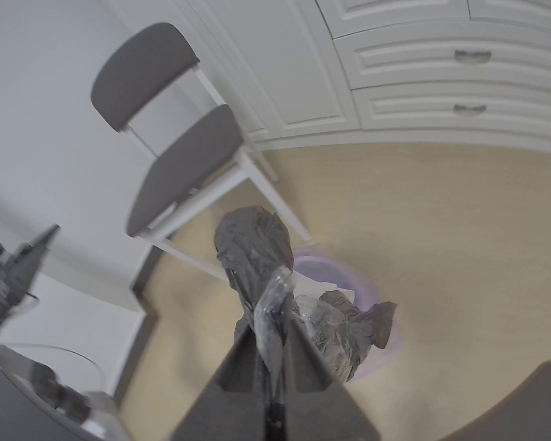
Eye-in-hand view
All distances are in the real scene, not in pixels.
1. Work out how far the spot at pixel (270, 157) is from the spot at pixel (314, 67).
Straight line: 558 mm.
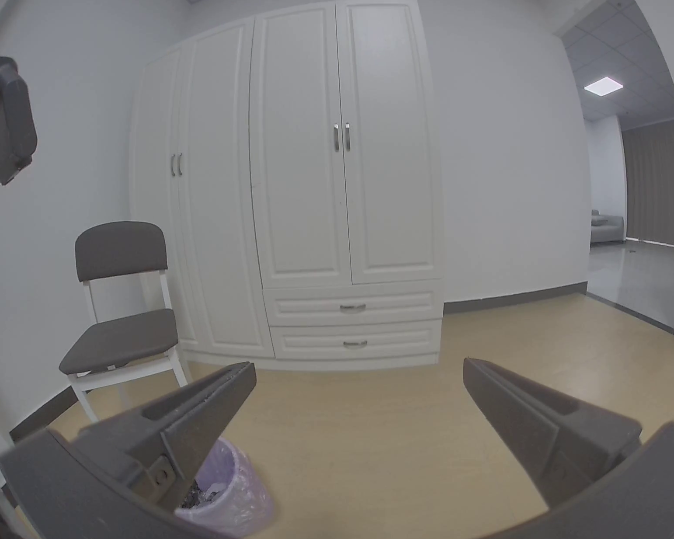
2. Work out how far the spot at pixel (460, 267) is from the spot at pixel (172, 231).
Straight line: 1715 mm.
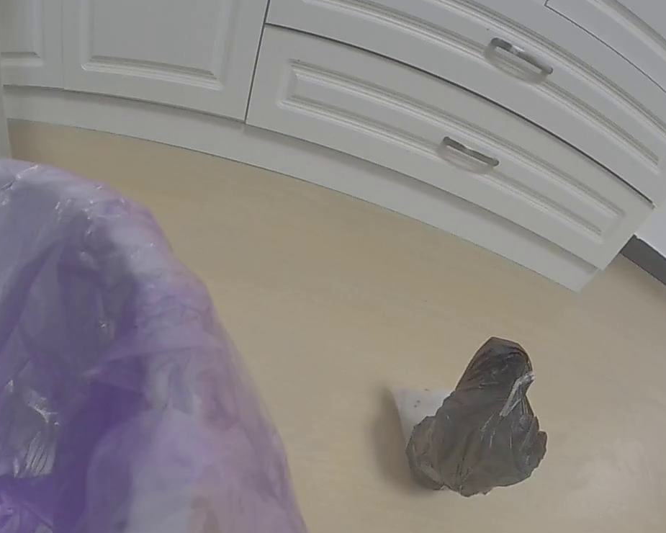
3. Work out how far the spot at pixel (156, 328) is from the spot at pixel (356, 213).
Straight line: 652 mm.
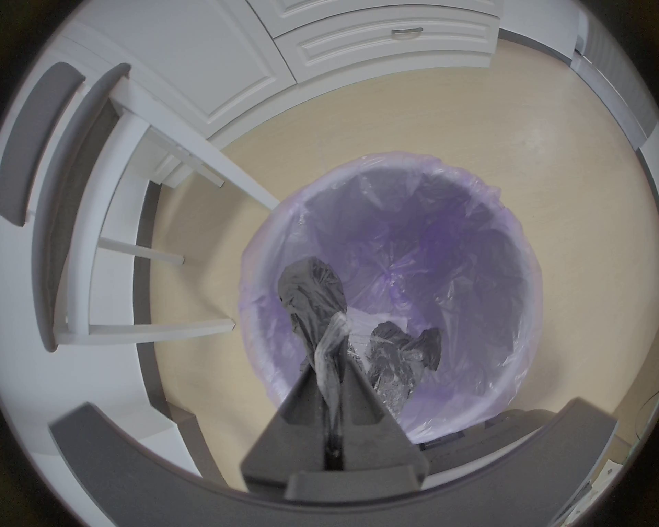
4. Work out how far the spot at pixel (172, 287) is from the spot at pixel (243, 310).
Straight line: 709 mm.
